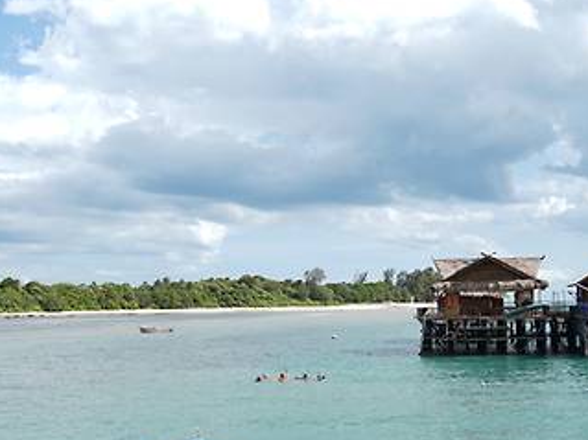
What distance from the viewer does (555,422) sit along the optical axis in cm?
3845

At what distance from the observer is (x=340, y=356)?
78431 millimetres

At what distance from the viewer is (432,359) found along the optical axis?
6899 centimetres

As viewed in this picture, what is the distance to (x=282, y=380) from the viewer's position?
5689 cm

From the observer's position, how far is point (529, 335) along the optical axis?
232 feet

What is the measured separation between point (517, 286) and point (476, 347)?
8725mm

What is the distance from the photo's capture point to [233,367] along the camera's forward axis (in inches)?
2731

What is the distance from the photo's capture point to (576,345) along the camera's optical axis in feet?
240

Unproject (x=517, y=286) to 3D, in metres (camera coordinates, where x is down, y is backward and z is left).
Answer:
(5.06, -66.03, -16.84)

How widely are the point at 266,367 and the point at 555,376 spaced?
2276cm

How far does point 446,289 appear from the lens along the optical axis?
6854 cm

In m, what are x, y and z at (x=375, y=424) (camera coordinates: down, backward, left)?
(9.31, -39.35, -3.68)

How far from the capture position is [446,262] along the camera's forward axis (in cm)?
7004

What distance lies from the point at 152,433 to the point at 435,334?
122 ft

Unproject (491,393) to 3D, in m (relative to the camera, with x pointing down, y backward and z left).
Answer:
(9.77, -48.92, -11.08)
